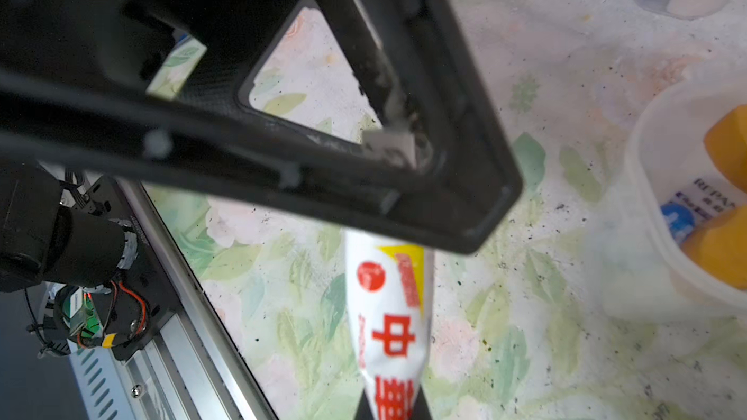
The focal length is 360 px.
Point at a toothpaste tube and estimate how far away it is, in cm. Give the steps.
Position in the image: (390, 267)
Opposite edges: (355, 352), (428, 352)
Span in the image = 428 - 355 = 73 px
Physical span ≈ 1.5 cm
Distance from the camera = focal length * physical span / span in the image = 360 * 1.5 / 73 = 7.4 cm
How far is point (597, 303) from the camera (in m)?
0.231
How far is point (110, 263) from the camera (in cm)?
31.9
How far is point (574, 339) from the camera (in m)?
0.228
